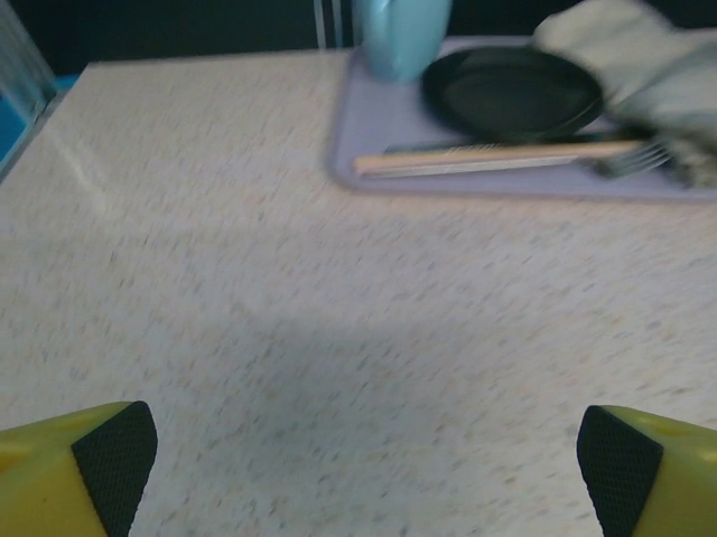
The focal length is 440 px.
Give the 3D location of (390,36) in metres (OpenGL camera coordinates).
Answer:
(0.027, 0.197, -0.369)

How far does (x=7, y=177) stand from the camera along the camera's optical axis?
0.359 metres

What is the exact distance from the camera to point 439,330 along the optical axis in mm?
251

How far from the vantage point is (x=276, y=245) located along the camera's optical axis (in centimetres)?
29.7

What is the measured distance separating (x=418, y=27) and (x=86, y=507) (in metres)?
0.390

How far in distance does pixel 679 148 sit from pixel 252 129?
1.068 ft

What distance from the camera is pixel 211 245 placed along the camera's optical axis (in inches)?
11.82

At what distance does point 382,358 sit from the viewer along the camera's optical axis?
0.792 feet

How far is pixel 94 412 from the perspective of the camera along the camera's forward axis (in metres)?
0.087

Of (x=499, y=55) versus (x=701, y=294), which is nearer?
(x=701, y=294)

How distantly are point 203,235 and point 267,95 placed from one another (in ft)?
0.593

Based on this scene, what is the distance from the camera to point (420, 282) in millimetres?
272

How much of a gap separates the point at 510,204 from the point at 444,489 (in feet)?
0.646

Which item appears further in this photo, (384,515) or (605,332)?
(605,332)

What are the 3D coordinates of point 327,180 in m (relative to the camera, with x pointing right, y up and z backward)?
(-0.024, 0.067, -0.335)

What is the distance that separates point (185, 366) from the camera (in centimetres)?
24.4

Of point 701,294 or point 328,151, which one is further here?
point 328,151

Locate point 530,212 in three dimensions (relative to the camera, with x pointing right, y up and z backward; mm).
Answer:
(121, 39, -305)

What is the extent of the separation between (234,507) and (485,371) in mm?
141

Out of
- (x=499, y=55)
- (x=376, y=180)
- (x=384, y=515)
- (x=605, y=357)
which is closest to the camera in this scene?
(x=384, y=515)

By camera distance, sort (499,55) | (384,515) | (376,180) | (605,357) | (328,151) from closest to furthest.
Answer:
(384,515), (605,357), (376,180), (328,151), (499,55)

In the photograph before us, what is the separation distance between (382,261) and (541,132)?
167mm

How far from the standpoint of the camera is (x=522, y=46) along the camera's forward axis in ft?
1.296
